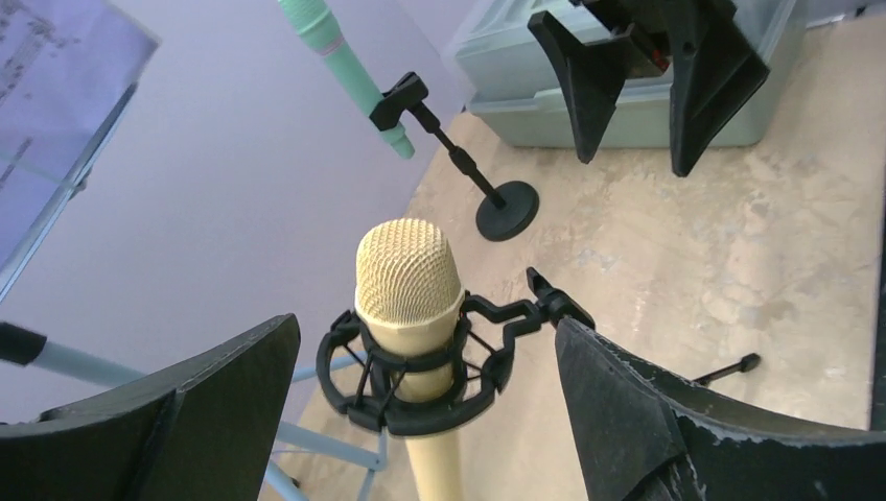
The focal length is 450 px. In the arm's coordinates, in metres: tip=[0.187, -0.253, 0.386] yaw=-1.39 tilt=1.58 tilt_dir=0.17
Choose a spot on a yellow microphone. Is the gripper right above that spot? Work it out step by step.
Yellow microphone: at (407, 273)
Where the gripper would land: below the picture
Error right in the picture ≈ -0.018 m
Error up in the picture ≈ 0.037 m
Picture right, in the arm's axes = (cos(yaw), sin(yaw)) = (cos(-1.39), sin(-1.39)) = (0.180, -0.984)
Picture up, in the arm's axes = (-sin(yaw), cos(yaw)) = (0.984, 0.180)
Move = error right · picture right + error up · picture up = -0.018 · (0.180, -0.984) + 0.037 · (0.984, 0.180) = (0.033, 0.024) m
Target = tip + move = (0.187, -0.253) + (0.033, 0.024) = (0.220, -0.229) m
Distance to move = √(0.033² + 0.024²) = 0.041 m
Lined up (within 0.02 m)? 0.041 ≥ 0.02, so no
